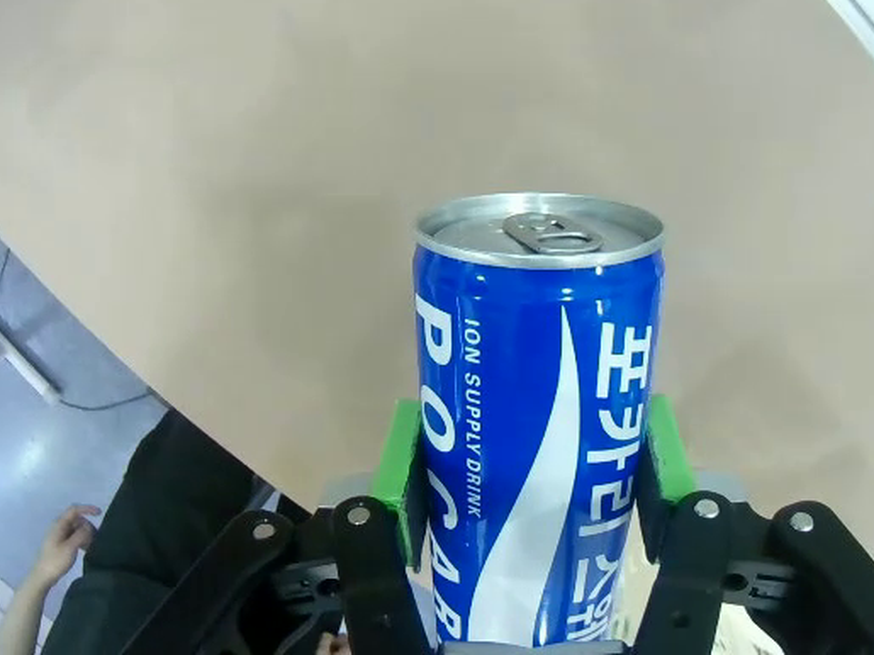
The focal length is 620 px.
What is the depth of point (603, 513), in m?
0.118
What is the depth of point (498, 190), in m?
0.416
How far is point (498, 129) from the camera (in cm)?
40.3
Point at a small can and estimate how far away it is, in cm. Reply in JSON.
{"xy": [535, 285], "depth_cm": 10.3}
